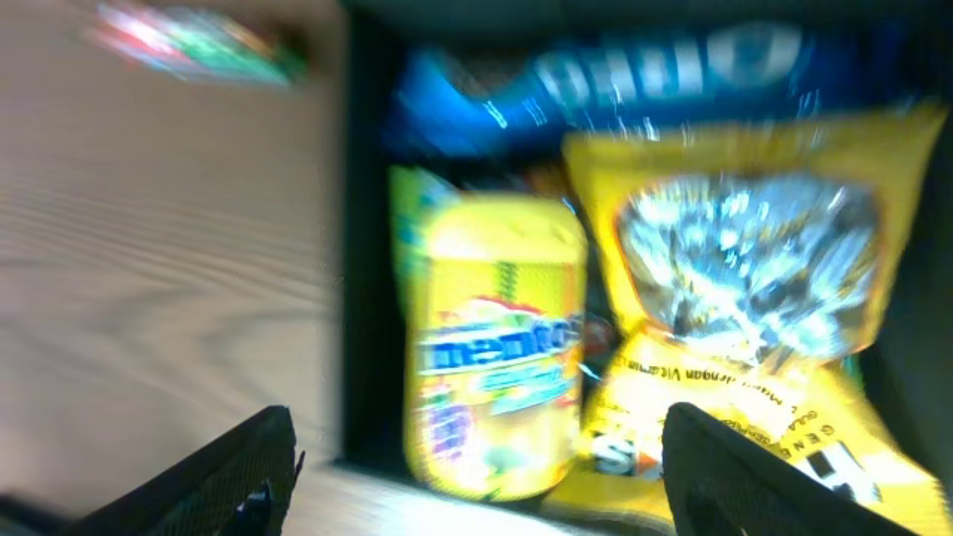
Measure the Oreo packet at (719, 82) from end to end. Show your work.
Real size ≈ 17.7 cm
Edges: (394, 106), (900, 69)
Apparent size = sqrt((900 - 394)^2 + (106 - 69)^2) = 507 px
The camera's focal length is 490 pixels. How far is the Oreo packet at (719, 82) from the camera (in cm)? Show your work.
Distance from the camera = focal length * real size / apparent size = 490 * 17.7 / 507 = 17.1 cm
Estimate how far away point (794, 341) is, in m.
0.152
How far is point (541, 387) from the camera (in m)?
0.149
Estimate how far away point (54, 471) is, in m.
0.375
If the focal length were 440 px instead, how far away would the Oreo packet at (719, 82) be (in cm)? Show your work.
Distance from the camera = focal length * real size / apparent size = 440 * 17.7 / 507 = 15.4 cm
